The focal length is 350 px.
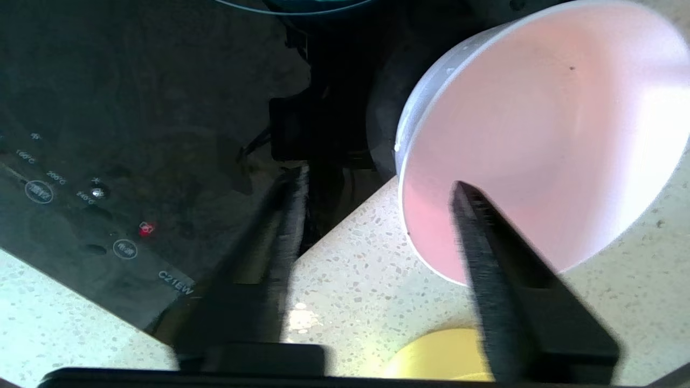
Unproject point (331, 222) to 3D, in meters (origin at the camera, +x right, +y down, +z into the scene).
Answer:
(-0.008, 0.013, 0.193)

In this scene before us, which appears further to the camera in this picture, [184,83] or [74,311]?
[74,311]

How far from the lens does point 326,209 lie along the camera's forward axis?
189 millimetres

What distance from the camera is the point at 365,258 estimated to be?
0.692ft

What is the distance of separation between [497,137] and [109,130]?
0.182 meters

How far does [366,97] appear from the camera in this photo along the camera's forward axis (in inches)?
6.58

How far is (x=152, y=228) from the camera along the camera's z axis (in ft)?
0.605

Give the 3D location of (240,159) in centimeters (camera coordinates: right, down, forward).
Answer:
(-5.2, -1.9, 17.4)

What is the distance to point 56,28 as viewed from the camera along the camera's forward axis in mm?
144

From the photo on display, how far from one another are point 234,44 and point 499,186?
5.49 inches

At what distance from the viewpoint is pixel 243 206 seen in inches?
7.26

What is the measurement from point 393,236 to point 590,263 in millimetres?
139

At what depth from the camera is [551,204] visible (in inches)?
6.65

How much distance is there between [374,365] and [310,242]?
11.5 centimetres

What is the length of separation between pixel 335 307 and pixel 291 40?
0.158 meters

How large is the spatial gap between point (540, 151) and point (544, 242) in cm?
4.4

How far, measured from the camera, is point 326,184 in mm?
183

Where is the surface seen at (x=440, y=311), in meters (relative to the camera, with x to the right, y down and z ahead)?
(0.062, 0.075, 0.232)

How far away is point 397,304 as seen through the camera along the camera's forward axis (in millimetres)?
227

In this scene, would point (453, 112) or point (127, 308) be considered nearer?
point (453, 112)

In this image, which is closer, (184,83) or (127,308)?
(184,83)
